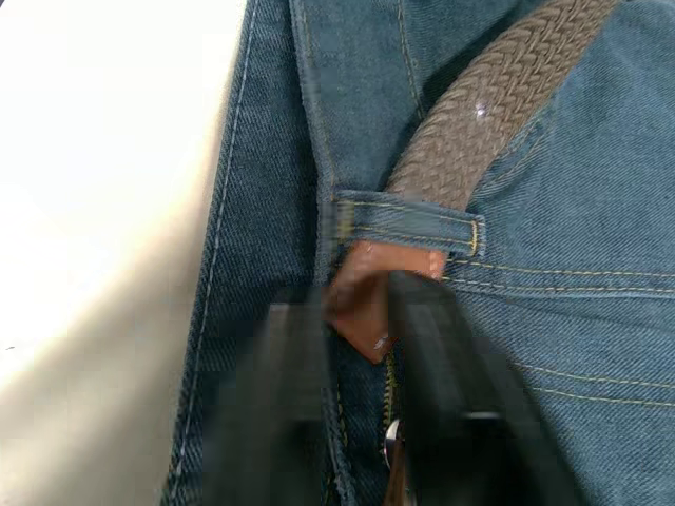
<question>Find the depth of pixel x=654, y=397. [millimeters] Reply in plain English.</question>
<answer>The camera is separated from pixel x=654, y=397 by 130 mm.</answer>
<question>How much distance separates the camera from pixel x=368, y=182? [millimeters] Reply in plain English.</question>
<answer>Pixel x=368, y=182 has a depth from the camera of 113 mm.</answer>
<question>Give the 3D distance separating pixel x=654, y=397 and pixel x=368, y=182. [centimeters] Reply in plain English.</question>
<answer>The actual distance between pixel x=654, y=397 and pixel x=368, y=182 is close to 11.5 cm.</answer>
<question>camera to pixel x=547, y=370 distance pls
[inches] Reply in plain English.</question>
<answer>Pixel x=547, y=370 lies at roughly 4.8 in from the camera.</answer>
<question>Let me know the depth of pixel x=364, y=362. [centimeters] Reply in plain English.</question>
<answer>From the lens, pixel x=364, y=362 is about 10.1 cm away.</answer>
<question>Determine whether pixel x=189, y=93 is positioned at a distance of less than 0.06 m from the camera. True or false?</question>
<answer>False.</answer>
